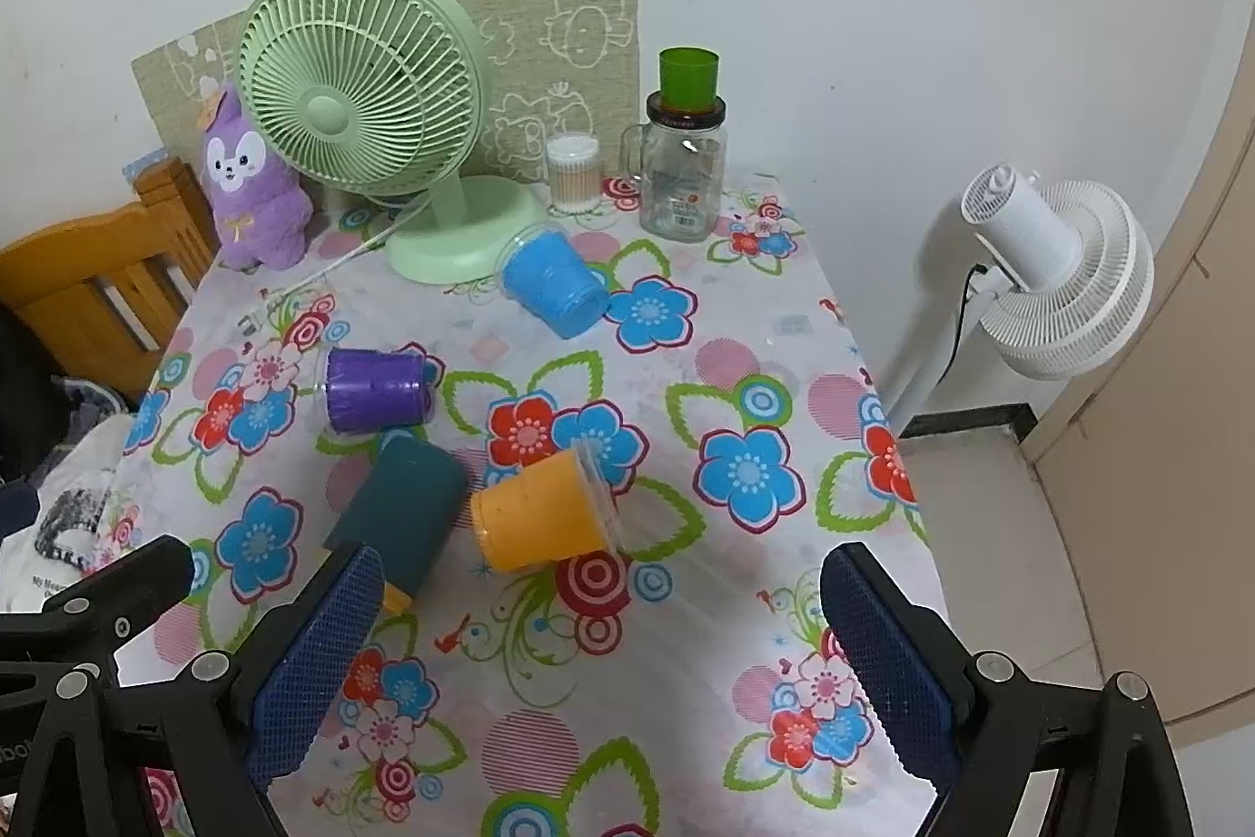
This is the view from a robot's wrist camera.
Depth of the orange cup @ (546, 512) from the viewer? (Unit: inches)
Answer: 12.2 inches
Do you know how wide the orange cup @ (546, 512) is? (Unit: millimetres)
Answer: 60 millimetres
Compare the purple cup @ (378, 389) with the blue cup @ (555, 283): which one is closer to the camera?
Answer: the purple cup
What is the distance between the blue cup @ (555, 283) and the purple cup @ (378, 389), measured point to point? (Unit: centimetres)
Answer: 16.1 centimetres
